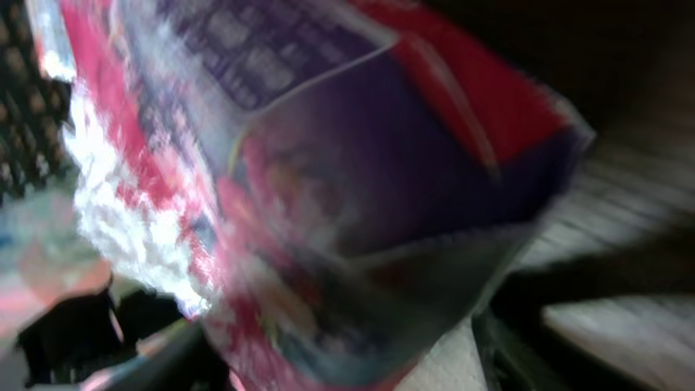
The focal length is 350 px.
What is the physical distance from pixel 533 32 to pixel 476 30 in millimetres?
11

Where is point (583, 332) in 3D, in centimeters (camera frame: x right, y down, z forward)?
(5.0, 2.9, 7.3)

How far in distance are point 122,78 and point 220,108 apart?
0.108ft

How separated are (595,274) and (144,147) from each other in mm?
88

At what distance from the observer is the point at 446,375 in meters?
0.12

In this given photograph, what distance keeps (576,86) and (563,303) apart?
0.04 metres

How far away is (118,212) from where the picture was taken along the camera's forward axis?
7.8cm

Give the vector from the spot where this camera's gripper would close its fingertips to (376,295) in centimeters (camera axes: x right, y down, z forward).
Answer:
(0.4, -2.2, -5.2)

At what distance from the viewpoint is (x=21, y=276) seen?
844 mm

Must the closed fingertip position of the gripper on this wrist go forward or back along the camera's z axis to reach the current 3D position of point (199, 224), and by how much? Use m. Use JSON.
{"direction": "back", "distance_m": 0.035}

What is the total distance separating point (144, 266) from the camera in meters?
0.08

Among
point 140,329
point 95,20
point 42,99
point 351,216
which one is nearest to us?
point 351,216

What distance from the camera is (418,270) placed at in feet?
0.14

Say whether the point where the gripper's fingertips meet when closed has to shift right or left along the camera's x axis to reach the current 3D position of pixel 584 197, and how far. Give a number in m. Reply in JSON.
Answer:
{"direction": "right", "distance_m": 0.044}

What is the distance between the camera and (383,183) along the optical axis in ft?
0.14

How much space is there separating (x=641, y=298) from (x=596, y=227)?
1.4 centimetres

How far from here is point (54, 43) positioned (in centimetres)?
14.8

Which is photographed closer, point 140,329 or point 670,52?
point 670,52

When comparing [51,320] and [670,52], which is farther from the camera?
[51,320]

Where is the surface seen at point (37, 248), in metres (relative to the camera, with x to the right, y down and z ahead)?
(-0.744, 0.131, 0.846)

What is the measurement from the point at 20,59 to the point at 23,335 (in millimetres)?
282

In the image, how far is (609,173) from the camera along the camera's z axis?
59 millimetres

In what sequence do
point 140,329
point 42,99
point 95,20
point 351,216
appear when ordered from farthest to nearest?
point 140,329 → point 42,99 → point 95,20 → point 351,216

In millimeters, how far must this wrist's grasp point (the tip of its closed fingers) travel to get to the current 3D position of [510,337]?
42

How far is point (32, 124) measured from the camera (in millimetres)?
364

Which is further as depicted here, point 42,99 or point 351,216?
point 42,99

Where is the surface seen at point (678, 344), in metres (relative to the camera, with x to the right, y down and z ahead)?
(0.058, 0.026, 0.061)
